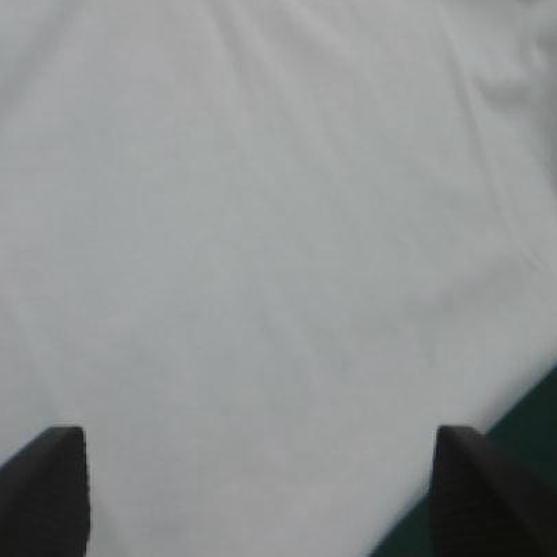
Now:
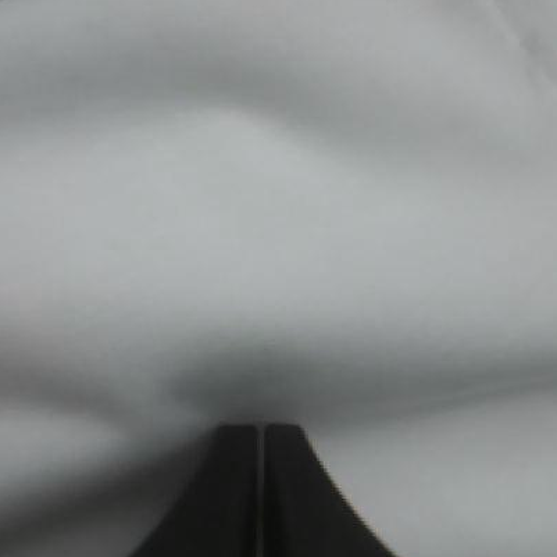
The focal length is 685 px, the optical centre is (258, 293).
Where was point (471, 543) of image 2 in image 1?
[231, 32]
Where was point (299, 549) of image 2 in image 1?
on the gripper
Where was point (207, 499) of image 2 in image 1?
on the gripper
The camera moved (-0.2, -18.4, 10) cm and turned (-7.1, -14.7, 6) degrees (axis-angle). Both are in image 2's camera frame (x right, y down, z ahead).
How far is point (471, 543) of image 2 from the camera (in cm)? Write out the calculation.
Same point in image 1: (231, 32)
Lens distortion: small
Without the rotation = (231, 32) rotated by (7.1, 14.7, -6) degrees = (378, -82)
Shift in y = -82 − 543 = -625 px
Pixels from centre = -82 − 293 = -375 px
Depth = (focal length × move down − pixels from centre × move ahead) ÷ shift = (685 × (-18.4) − (-375) × 10) ÷ (-625) = (-12604 − (-3750)) ÷ (-625) = -8854 ÷ (-625) = 14.2 cm
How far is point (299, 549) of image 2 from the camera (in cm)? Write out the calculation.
Same point in image 1: it moves with the camera, so can't triangulate
Estimated depth ≈ 7.9 cm
